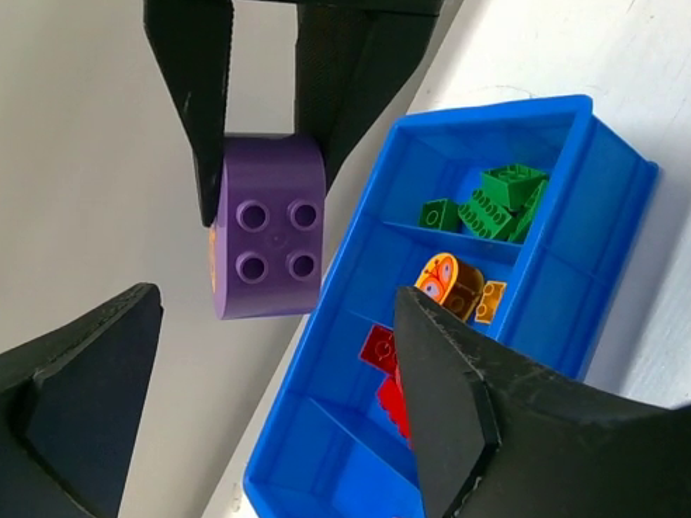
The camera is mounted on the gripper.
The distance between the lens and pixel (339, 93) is 16.5 cm.
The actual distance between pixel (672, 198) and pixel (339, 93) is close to 27.8 cm.
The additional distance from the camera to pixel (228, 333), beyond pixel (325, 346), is 16.5 cm.
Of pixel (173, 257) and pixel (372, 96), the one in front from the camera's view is pixel (372, 96).
